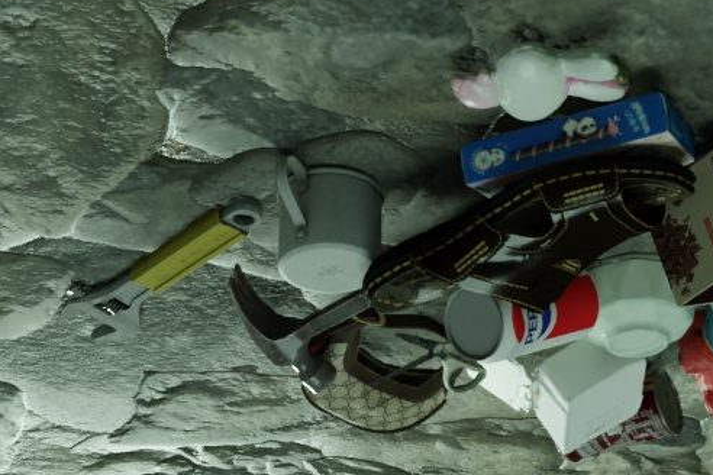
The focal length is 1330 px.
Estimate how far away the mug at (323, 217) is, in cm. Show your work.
Edges: (329, 166), (329, 295)
Physical span across the view: about 10.0 cm
Apparent span = 295 - 166 = 129 px
Depth = focal length * physical span / apparent span = 1330 * 10.0 / 129 = 103.1 cm
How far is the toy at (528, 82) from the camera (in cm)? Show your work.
Edges: (459, 100), (615, 61)
Physical span across the view: about 11.0 cm
Apparent span = sqrt((615 - 459)^2 + (100 - 61)^2) = 161 px
Depth = focal length * physical span / apparent span = 1330 * 11.0 / 161 = 90.9 cm
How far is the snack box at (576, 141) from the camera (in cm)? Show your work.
Edges: (460, 158), (689, 127)
Physical span across the view: about 16.8 cm
Apparent span = sqrt((689 - 460)^2 + (158 - 127)^2) = 231 px
Depth = focal length * physical span / apparent span = 1330 * 16.8 / 231 = 96.7 cm
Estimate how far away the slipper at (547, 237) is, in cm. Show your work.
Edges: (381, 309), (669, 155)
Physical span across the view: about 23.9 cm
Apparent span = sqrt((669 - 381)^2 + (309 - 155)^2) = 327 px
Depth = focal length * physical span / apparent span = 1330 * 23.9 / 327 = 97.2 cm
